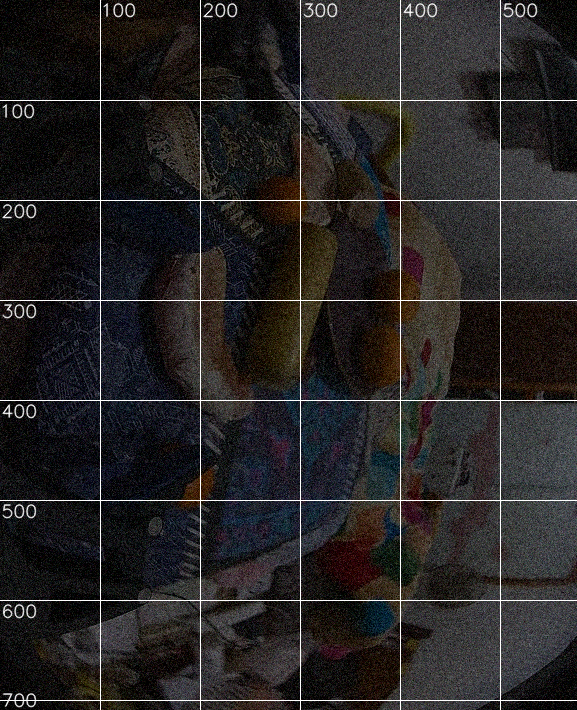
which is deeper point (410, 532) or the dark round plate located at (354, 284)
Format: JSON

{"value": "point (410, 532)"}

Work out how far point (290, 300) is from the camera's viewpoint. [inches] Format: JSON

{"value_in": 6.3}

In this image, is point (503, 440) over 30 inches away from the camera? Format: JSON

{"value": true}

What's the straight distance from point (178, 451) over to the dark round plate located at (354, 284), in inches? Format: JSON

{"value_in": 9.6}

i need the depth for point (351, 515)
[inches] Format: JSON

{"value_in": 18.2}

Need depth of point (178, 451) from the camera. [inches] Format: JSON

{"value_in": 4.0}

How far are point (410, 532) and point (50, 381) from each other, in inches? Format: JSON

{"value_in": 33.6}

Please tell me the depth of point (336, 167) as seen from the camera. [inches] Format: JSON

{"value_in": 9.5}

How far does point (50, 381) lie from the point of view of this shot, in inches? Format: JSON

{"value_in": 3.3}

